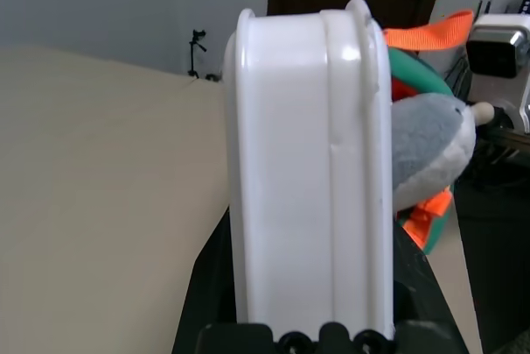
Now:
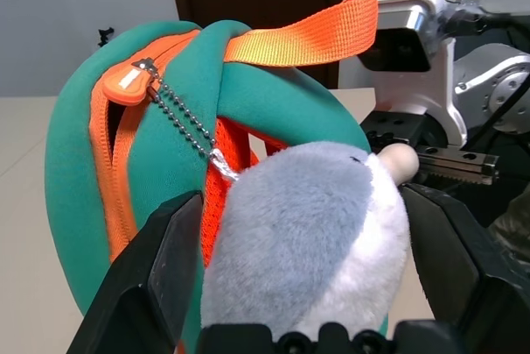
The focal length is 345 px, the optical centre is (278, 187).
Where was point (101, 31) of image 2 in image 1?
[194, 32]
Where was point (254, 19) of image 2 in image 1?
hidden
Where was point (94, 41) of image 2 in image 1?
[187, 39]
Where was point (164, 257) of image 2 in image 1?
on the gripper
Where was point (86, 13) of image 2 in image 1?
[186, 16]
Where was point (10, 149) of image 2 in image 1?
[142, 98]
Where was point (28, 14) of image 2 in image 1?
[143, 7]
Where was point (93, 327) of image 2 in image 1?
on the gripper
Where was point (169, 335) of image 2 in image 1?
on the gripper
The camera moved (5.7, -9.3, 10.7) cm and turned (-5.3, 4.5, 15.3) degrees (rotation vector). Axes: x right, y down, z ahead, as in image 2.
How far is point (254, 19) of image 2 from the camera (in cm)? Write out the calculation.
Match in image 1: hidden, so can't triangulate
Depth by eye ≈ 212.0 cm
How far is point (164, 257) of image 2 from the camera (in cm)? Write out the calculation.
Match in image 1: it moves with the camera, so can't triangulate
Depth by eye ≈ 8.8 cm
